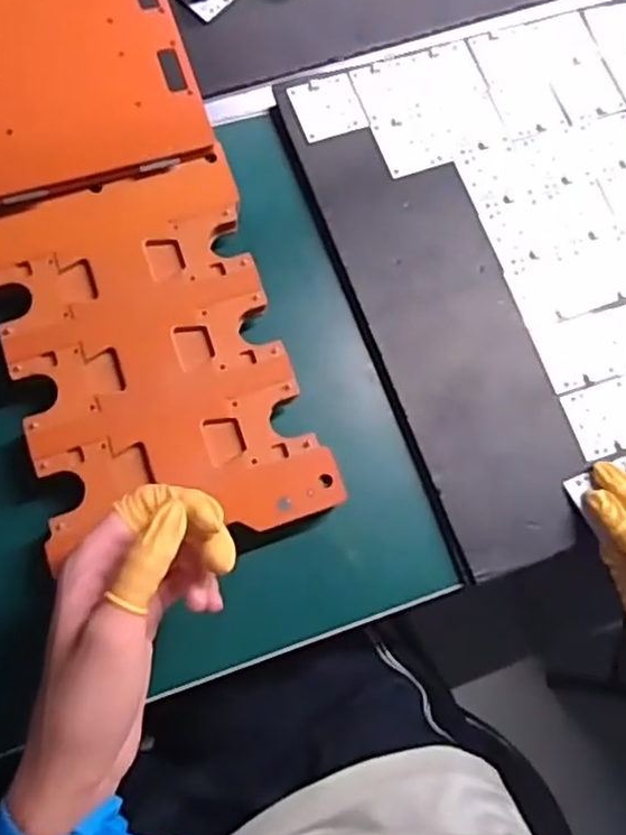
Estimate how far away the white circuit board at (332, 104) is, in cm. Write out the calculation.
Edge pixels: (296, 118), (358, 97)
Physical size ≈ 4.7 cm
Size in pixels = √((358 - 296)² + (118 - 97)²) = 65 px
Focal length ≈ 730 px
Depth = focal length · physical size / size in pixels = 730 · 4.7 / 65 = 52.8 cm
